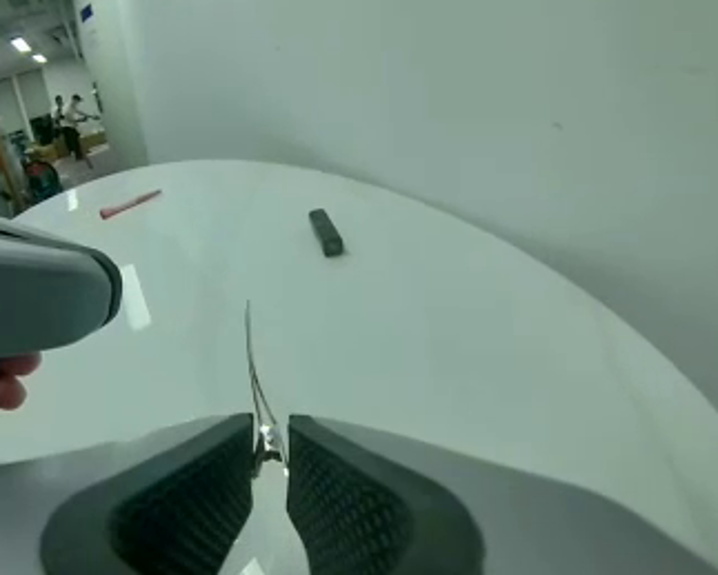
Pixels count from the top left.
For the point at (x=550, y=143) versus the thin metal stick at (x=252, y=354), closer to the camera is the thin metal stick at (x=252, y=354).
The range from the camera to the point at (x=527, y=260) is 336 mm.
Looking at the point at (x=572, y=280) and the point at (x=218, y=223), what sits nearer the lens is the point at (x=572, y=280).
